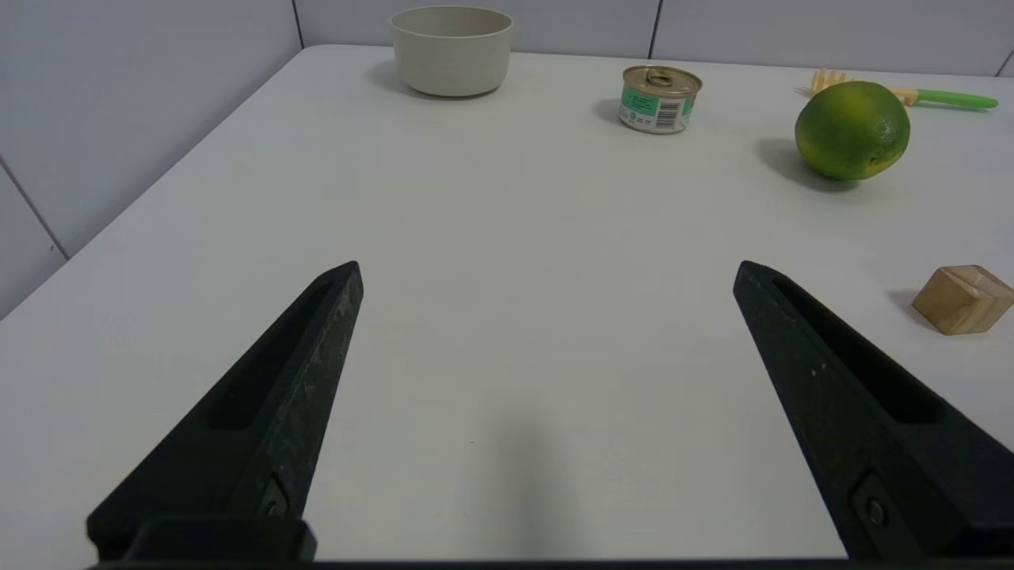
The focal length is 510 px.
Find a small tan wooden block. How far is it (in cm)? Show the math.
Location: (962, 299)
Edge pixels: (939, 332), (988, 270)
Apparent size = sqrt((988 - 939)^2 + (332 - 270)^2) = 79 px
Actual size: about 3.8 cm
Depth = focal length * actual size / apparent size = 510 * 3.8 / 79 = 24.5 cm
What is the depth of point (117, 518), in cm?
6.1
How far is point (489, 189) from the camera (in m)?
0.351
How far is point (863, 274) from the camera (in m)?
0.293
